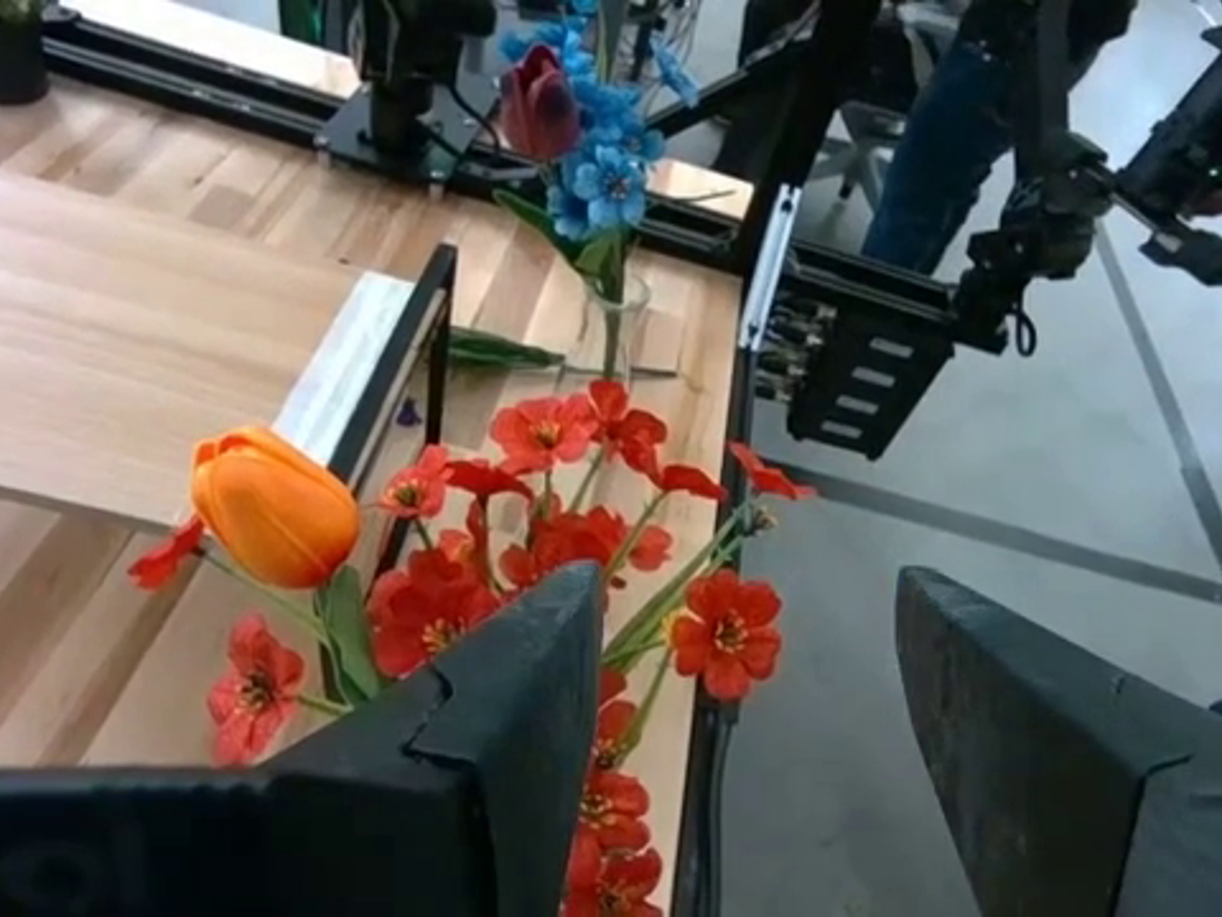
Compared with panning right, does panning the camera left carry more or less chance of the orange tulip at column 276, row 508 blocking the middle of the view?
More
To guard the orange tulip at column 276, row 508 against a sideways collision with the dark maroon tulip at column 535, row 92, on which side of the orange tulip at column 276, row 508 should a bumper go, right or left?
Right
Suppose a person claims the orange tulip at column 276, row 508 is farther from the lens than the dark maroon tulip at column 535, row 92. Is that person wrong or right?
Wrong
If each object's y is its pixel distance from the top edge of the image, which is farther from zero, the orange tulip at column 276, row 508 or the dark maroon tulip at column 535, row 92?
The orange tulip
